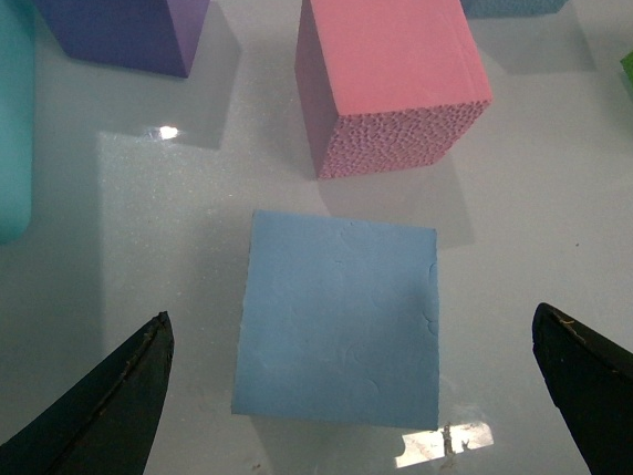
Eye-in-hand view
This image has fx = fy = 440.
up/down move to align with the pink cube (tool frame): up 3.7 cm
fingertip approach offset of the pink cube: 8.4 cm
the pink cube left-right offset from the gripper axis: right 2.3 cm
